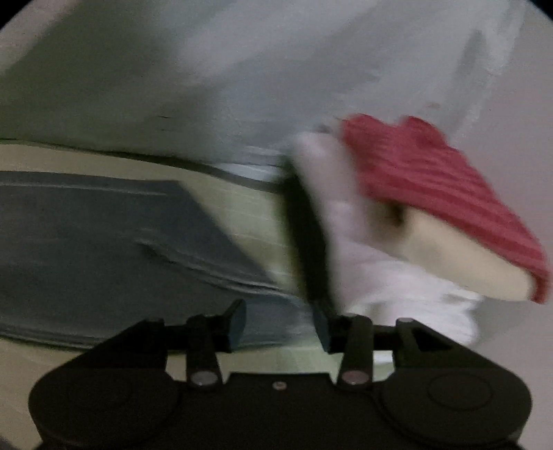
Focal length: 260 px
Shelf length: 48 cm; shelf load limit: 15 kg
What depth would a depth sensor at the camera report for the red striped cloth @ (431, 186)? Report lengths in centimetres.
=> 12
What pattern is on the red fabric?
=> It has thin stripes.
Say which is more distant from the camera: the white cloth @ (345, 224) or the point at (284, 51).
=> point at (284, 51)
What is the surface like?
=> It is a flat, pale beige surface.
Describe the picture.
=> A black two-fingered gripper is in front of a dark grey cloth lying on a pale surface, with a pile of folded cloths to the right.
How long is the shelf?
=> 48 cm
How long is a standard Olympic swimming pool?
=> A standard Olympic swimming pool is 50 metres long.
